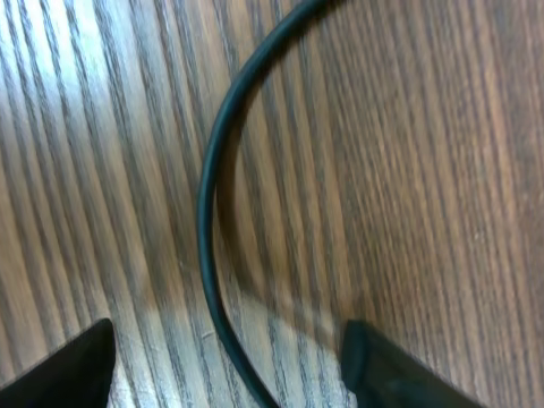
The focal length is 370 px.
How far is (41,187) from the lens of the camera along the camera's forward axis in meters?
0.100

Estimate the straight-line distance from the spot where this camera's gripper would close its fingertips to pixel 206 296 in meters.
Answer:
0.013

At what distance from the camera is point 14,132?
0.321ft

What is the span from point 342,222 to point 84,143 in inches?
2.88

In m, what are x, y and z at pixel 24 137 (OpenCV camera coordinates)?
(-0.071, -0.019, 0.098)

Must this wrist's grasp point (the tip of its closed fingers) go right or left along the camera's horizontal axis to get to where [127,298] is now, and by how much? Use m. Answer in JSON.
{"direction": "left", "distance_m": 0.033}

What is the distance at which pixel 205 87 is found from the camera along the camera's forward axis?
0.305 feet

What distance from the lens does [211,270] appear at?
0.097 metres

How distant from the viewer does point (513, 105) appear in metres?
0.090

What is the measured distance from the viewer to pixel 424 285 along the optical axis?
9.8 cm

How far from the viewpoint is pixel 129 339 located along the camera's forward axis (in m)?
0.106

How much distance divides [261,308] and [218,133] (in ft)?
0.161

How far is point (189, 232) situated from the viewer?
0.326 feet

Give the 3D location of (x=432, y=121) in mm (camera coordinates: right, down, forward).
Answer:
(38, -20, 91)

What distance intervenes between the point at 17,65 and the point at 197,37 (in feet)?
0.171

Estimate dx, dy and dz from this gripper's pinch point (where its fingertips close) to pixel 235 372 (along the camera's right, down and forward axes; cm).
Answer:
(-0.1, 1.4, 1.1)

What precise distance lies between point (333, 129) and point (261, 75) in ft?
0.074

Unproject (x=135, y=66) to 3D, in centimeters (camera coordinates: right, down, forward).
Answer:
(-3.6, -3.6, 9.3)

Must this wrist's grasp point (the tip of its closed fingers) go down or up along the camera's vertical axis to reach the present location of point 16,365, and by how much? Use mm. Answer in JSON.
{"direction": "down", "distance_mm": 18}

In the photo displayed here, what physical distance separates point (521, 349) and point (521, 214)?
3.5 centimetres

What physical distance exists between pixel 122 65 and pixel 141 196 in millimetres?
35

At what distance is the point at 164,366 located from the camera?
10.6cm
